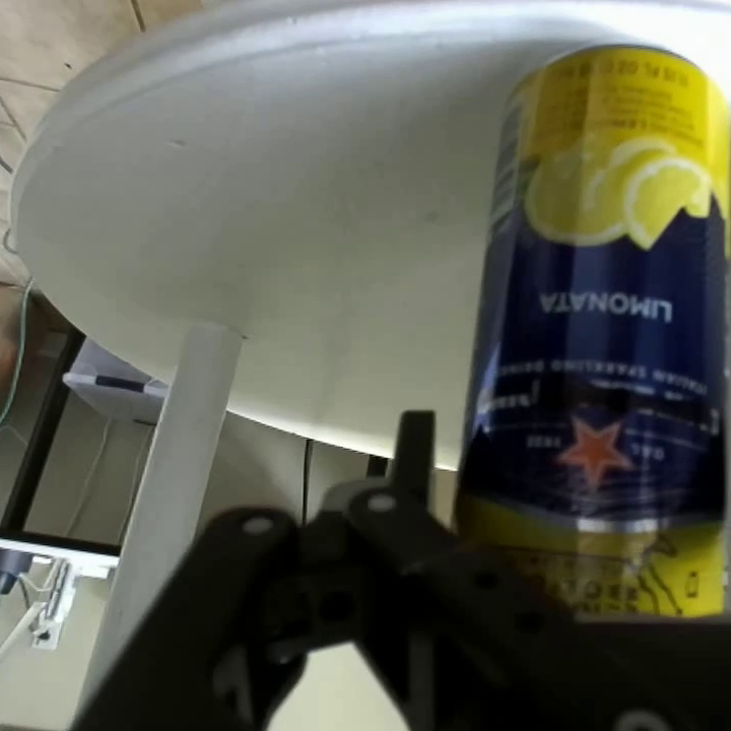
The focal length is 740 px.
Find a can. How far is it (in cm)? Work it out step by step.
Pixel: (601, 293)
Edges: (476, 328), (726, 332)
Apparent size = √((726 − 476)² + (332 − 328)²) = 250 px
Real size ≈ 5.3 cm
Distance from the camera = focal length × real size / apparent size = 740 × 5.3 / 250 = 15.7 cm
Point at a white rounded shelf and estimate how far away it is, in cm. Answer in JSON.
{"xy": [285, 223], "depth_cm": 28.2}
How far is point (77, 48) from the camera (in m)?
1.19
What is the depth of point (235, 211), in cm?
27.8
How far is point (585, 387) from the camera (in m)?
0.14
